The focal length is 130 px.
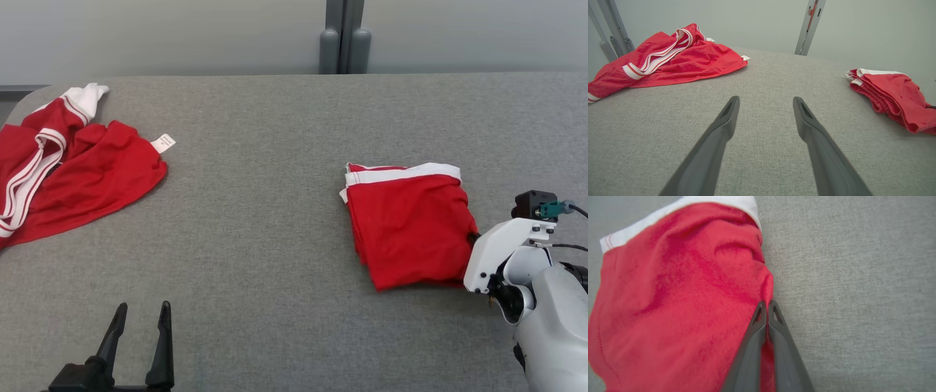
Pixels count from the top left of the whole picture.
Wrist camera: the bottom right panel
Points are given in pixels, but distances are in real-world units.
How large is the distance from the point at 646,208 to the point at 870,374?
1.132 feet

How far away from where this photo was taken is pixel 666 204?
7.62 inches

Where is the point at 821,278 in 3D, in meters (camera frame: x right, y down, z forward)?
(0.051, -0.012, 0.113)

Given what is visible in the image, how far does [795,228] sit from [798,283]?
57mm

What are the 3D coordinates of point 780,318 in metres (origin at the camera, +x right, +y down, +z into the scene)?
(0.012, 0.016, 0.084)

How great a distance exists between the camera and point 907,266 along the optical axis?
0.333ft

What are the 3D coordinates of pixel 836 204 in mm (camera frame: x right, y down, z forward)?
(74, -89, 130)

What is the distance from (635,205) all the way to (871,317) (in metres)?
0.37

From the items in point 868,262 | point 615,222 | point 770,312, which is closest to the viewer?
point 770,312

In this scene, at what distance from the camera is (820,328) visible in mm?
104

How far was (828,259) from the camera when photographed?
116mm

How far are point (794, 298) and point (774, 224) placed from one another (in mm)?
79

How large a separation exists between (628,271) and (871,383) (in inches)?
8.35

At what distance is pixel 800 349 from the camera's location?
0.339 feet

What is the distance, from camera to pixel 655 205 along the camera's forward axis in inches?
7.93

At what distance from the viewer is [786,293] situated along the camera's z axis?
11.6 centimetres

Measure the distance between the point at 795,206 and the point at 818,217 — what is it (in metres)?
0.03

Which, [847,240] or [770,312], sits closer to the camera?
[770,312]

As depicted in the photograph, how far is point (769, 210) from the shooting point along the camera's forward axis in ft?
0.47

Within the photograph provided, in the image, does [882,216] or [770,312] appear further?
[882,216]

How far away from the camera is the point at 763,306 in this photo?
9.3cm

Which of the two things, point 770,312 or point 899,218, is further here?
point 899,218

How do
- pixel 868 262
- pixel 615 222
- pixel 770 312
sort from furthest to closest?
pixel 615 222
pixel 868 262
pixel 770 312
